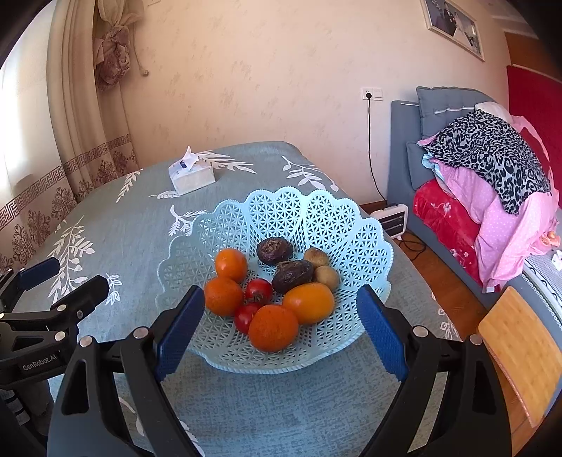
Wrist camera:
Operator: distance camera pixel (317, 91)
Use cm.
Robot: 108.2 cm
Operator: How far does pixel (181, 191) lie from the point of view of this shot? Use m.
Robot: 0.431 m
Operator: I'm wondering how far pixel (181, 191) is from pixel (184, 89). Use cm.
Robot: 91.5 cm
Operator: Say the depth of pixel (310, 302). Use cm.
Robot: 16.3 cm
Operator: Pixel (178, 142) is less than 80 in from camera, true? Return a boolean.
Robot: true
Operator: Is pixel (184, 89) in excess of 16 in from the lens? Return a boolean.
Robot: true
